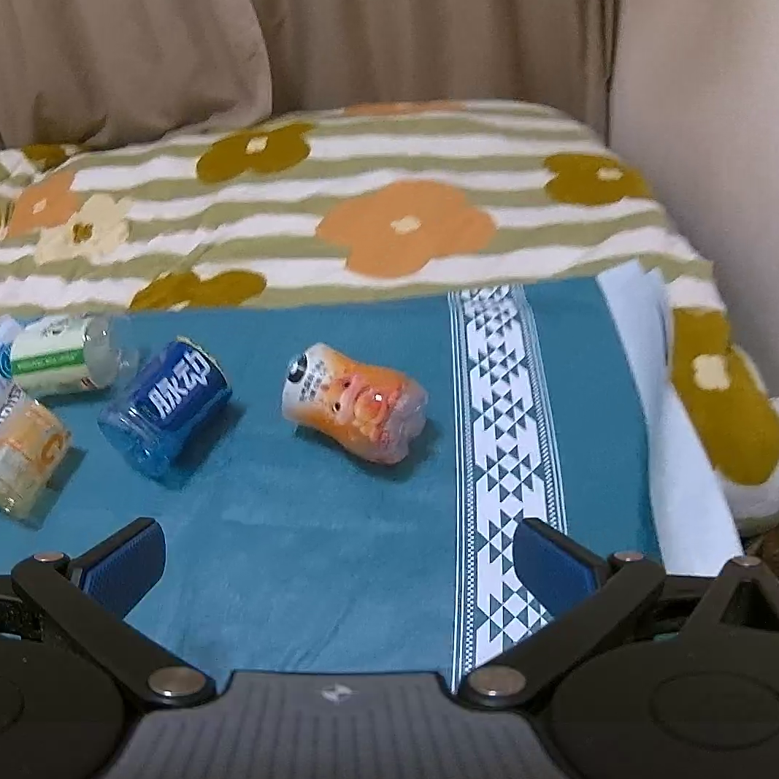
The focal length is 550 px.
In terms of depth, which comes first from the camera: the green-and-white cup located at (x=63, y=361) or the orange cartoon cup located at (x=357, y=412)?
The orange cartoon cup.
How wide should I open the fingers to get around the orange cartoon cup located at (x=357, y=412)?
5.4cm.
Give me the range from the camera to the pale orange cup located at (x=23, y=455).
35.8cm.
Which of the striped flowered blanket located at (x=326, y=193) or the blue cup located at (x=166, y=408) is the shorter distance from the camera?
The blue cup.
Measure the width of the blue cup located at (x=166, y=408) from the image.
5.8cm.
Tell me the distance from the camera to the teal cloth.
35.0cm.
